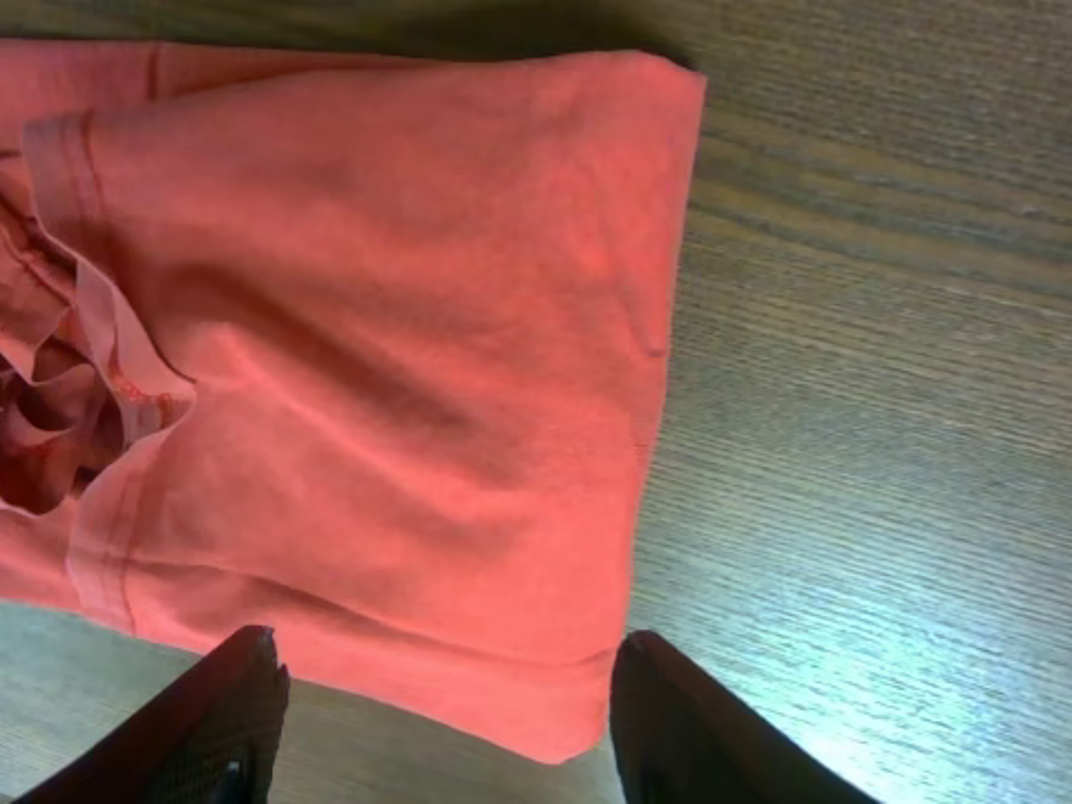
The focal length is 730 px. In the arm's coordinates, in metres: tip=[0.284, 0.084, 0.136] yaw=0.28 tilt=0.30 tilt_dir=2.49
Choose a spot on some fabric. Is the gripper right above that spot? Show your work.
Fabric: at (206, 309)
Spot straight below the gripper: (518, 454)
Offset right in the picture ~ -0.090 m
Offset up in the picture ~ 0.038 m
Picture right, in the arm's axes = (cos(yaw), sin(yaw)) = (cos(0.28), sin(0.28)) = (0.961, 0.276)
Picture up, in the arm's axes = (-sin(yaw), cos(yaw)) = (-0.276, 0.961)
Move = offset right * picture right + offset up * picture up = -0.090 * (0.961, 0.276) + 0.038 * (-0.276, 0.961) = (-0.097, 0.012) m
Goal = tip + move = (0.284, 0.084) + (-0.097, 0.012) = (0.187, 0.096) m
Length of the move = sqrt((-0.097)**2 + 0.012**2) = 0.098 m
Lined up (within 0.02 m)? 0.098 >= 0.02, so no
